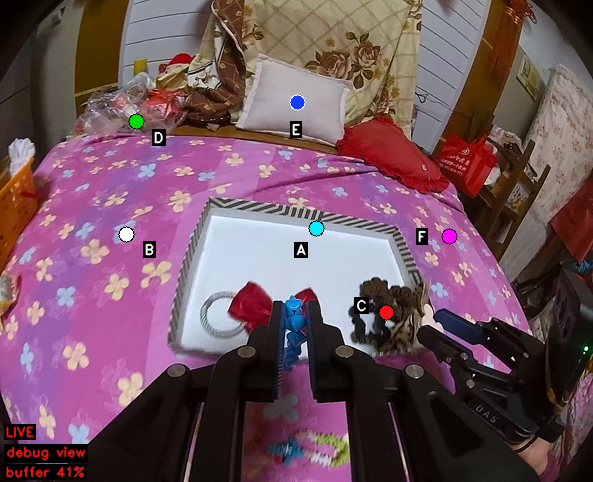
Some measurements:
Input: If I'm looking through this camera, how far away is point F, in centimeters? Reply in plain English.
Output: That's 50.5 cm.
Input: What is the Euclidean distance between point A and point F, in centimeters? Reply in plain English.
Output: It comes to 39.2 cm.
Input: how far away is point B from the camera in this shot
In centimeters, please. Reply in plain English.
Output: The camera is 27.3 cm from point B.
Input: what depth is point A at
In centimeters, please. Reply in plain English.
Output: 38.0 cm.
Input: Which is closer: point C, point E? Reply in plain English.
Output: Closer: point C
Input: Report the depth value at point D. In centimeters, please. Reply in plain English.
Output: Estimated at 55.6 cm.
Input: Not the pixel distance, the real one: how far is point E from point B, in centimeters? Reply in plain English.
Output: Looks like 73.5 cm.
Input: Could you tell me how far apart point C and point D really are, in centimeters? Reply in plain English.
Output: That's roughly 90.1 cm.
